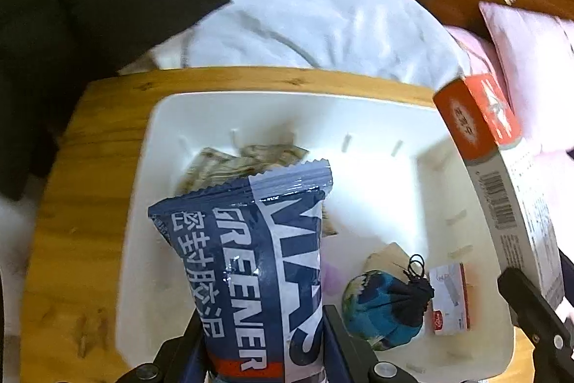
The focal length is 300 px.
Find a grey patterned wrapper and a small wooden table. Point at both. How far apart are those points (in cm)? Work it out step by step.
Grey patterned wrapper: pixel (229, 163), depth ≈ 28.7 cm
Small wooden table: pixel (67, 262), depth ≈ 28.6 cm
Difference in the image plane ≈ 21.0 cm
Depth difference = 28.7 − 28.6 = 0.1 cm
Straight-line distance = √(difference in the image plane² + depth difference²) = √(21.0² + 0.1²) = 21.0 cm
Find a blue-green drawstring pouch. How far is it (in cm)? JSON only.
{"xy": [386, 306], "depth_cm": 22.3}
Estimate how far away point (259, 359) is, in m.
0.094
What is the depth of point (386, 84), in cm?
33.8
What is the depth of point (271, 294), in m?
0.091
